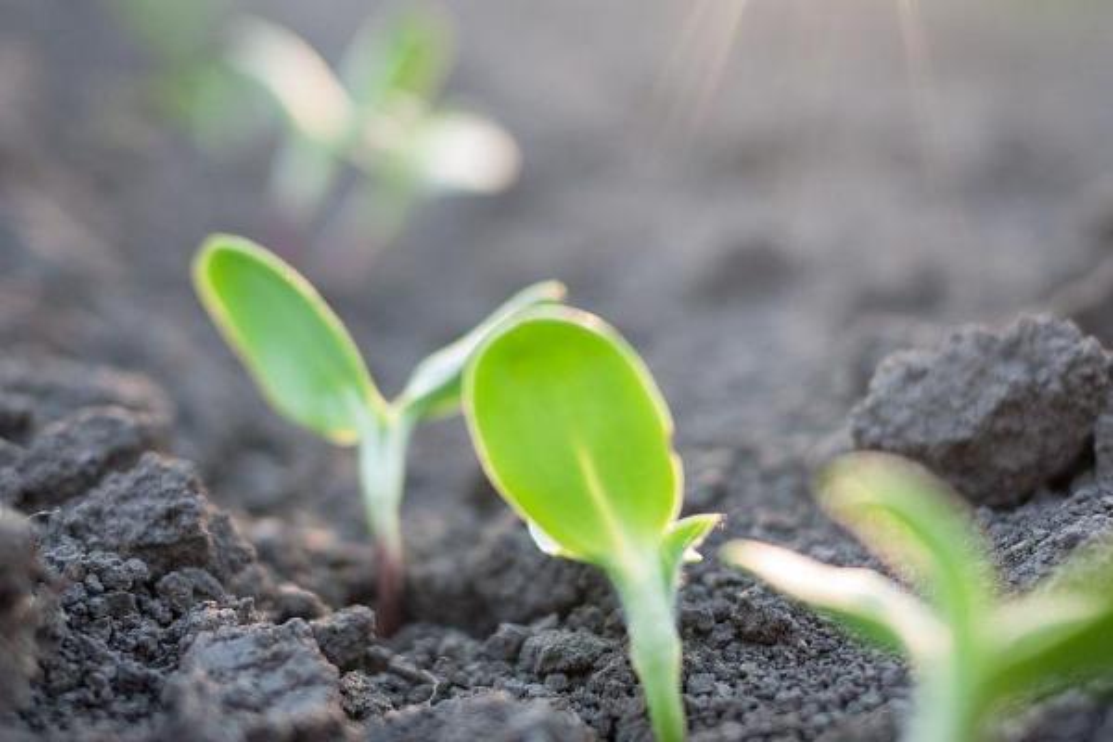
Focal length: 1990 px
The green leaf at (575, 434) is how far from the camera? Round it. That's 19 centimetres.
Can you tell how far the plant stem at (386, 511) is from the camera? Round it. About 23 centimetres.
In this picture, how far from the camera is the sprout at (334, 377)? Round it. The depth is 23 centimetres.
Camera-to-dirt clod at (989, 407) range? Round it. Looks like 22 centimetres.
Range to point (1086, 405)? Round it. It's about 22 centimetres away.
